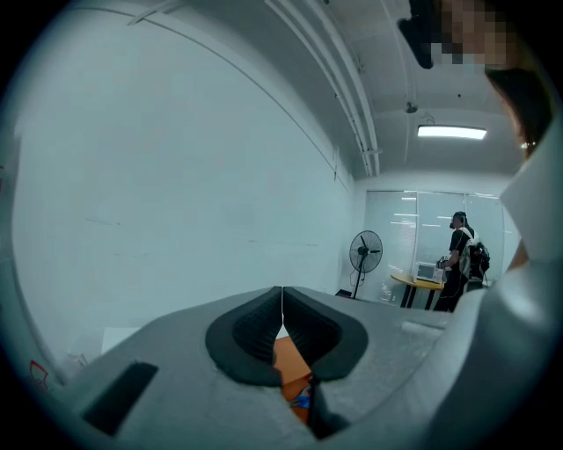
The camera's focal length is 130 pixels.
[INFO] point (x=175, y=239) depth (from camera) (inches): 18.5
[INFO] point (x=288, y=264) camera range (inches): 42.6
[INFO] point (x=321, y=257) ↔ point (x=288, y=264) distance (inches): 27.7
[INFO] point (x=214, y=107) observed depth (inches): 20.2
